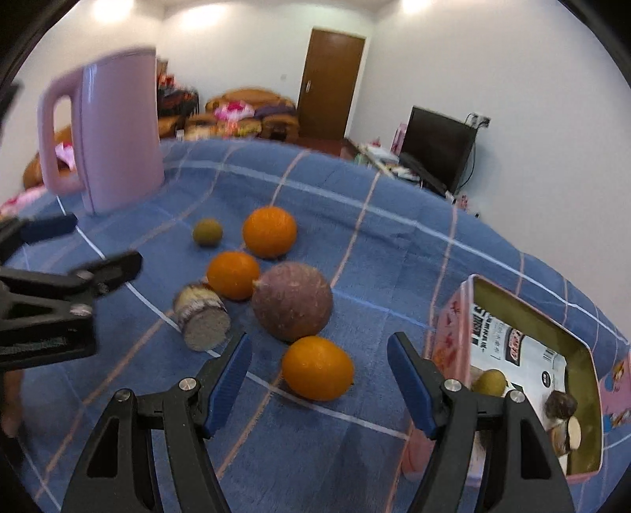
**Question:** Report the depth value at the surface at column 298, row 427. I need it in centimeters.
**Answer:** It's roughly 11.2 centimeters from the lens.

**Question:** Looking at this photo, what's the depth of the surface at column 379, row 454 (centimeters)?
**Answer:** The depth is 10.5 centimeters.

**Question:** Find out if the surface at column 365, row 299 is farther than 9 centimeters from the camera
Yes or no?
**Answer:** yes

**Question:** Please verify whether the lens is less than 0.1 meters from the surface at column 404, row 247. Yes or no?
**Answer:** no

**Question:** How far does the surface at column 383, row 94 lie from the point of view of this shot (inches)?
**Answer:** Roughly 93.0 inches.

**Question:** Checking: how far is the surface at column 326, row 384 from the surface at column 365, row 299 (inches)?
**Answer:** About 3.6 inches, straight-line.

